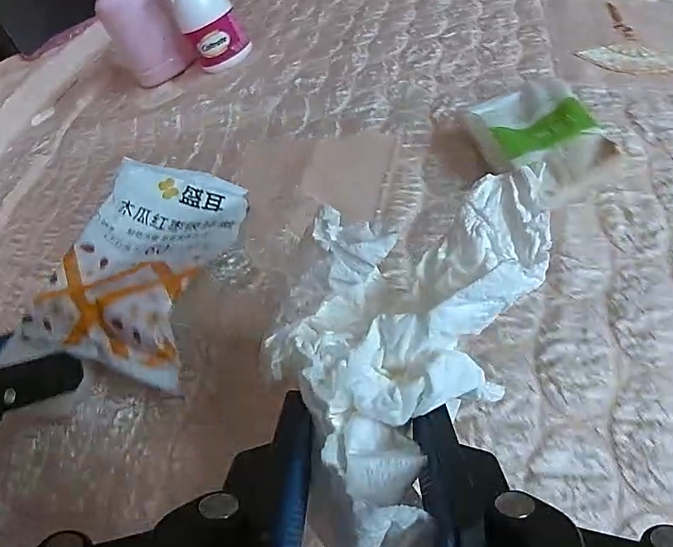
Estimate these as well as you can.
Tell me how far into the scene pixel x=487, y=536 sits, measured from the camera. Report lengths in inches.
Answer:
2.8 inches
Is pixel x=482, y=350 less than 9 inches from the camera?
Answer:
yes
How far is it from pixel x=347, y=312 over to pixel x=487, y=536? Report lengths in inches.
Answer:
2.2 inches
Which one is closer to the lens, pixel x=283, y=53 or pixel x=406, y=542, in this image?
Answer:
pixel x=406, y=542
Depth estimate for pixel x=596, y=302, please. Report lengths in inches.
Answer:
6.7 inches
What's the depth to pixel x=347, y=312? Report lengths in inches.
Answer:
4.3 inches
